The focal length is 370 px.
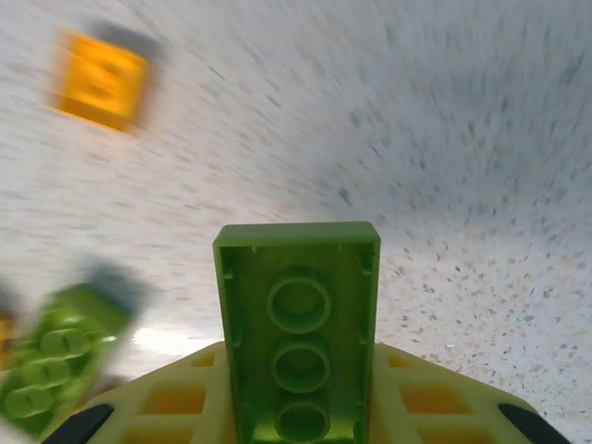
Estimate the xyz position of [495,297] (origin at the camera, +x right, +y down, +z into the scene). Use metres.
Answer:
(0.088, 0.033, 0.162)

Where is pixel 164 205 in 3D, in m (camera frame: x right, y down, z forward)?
(-0.059, -0.007, 0.165)

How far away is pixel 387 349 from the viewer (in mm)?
85

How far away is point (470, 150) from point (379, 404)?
0.125 meters

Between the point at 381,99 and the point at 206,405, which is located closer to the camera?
the point at 206,405

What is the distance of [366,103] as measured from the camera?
0.509 feet

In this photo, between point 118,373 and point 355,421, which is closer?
point 355,421

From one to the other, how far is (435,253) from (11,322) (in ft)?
0.649

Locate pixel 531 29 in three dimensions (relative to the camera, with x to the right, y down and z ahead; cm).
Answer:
(9.5, -7.7, 14.8)

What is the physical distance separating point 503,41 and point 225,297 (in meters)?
0.151

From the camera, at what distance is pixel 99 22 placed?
0.516ft

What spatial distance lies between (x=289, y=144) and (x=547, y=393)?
0.162m

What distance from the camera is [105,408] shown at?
6.2 cm

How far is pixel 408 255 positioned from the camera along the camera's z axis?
0.162 metres

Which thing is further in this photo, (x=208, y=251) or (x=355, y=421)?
(x=208, y=251)

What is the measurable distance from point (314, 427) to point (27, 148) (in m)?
0.169

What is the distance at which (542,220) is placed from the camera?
15.7 cm

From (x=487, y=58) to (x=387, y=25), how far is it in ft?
0.140

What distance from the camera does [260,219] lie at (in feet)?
0.536

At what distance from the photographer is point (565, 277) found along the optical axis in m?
0.159

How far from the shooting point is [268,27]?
154 millimetres

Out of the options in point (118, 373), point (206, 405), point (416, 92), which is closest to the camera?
point (206, 405)

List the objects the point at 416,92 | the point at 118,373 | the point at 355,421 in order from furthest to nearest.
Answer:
the point at 118,373
the point at 416,92
the point at 355,421
